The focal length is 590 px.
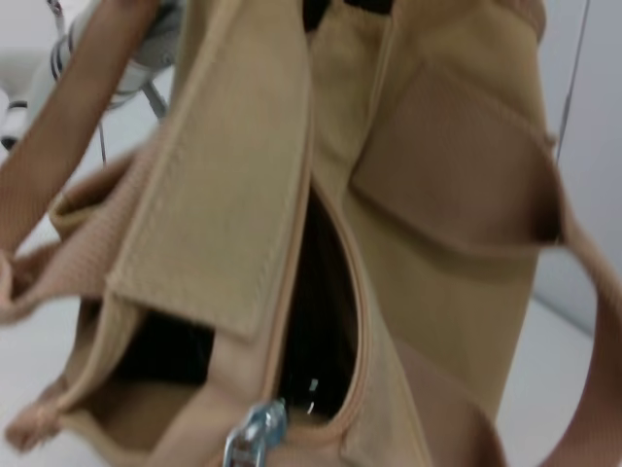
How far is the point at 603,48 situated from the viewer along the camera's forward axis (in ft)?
1.74

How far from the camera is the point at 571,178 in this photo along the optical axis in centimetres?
58.4

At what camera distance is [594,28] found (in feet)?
1.75

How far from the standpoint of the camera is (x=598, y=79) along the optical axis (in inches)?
21.32
